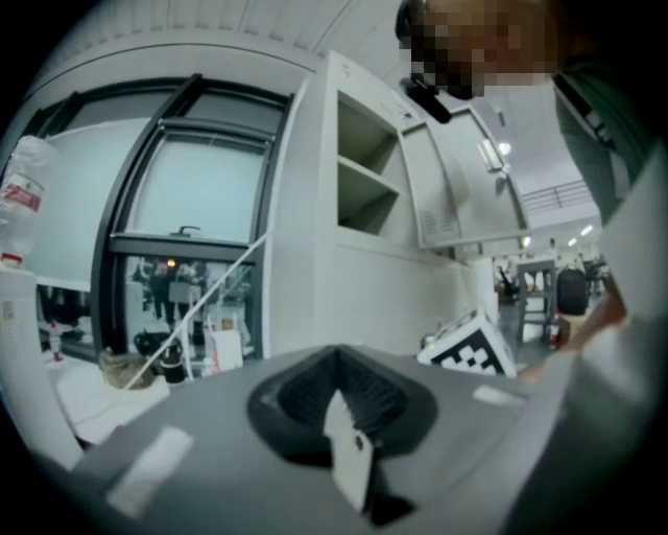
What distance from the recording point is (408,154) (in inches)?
15.71

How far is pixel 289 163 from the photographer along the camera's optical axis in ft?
1.481

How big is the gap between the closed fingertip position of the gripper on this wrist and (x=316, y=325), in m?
0.091

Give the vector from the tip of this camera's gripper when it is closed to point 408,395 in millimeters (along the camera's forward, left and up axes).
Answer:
(-65, -18, 7)

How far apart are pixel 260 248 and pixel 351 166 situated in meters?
0.658

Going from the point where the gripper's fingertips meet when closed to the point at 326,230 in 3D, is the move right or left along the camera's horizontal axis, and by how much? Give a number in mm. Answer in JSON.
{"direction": "left", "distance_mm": 22}

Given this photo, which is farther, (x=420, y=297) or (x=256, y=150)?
(x=256, y=150)

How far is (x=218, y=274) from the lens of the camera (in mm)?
728

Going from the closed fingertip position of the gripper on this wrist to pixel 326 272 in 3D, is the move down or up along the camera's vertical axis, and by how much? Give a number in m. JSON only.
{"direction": "up", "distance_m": 0.048}

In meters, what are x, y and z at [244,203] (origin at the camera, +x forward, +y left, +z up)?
(0.834, 0.554, 0.394)

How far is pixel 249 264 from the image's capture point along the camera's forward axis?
31.96 inches

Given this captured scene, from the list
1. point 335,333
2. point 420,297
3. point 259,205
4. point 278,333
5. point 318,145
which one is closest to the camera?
point 335,333

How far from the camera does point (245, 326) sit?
78.1 cm

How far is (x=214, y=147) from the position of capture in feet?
2.398

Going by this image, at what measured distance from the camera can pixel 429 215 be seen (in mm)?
356

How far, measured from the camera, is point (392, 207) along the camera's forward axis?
0.452 m

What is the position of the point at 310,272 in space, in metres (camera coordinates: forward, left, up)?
(0.213, 0.036, -0.005)

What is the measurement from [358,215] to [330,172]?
1.243 feet

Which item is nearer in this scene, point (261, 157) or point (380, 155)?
point (380, 155)

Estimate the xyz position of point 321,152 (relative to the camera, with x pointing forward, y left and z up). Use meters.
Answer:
(0.225, 0.024, 0.192)

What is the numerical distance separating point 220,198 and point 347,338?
1.022m

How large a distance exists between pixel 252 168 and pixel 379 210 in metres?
0.918

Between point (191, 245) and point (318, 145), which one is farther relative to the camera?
point (191, 245)

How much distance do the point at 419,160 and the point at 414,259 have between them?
303 millimetres

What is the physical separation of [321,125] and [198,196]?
2.956 ft

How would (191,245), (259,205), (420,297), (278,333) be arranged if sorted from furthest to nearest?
(259,205), (191,245), (278,333), (420,297)

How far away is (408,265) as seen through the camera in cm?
31.1
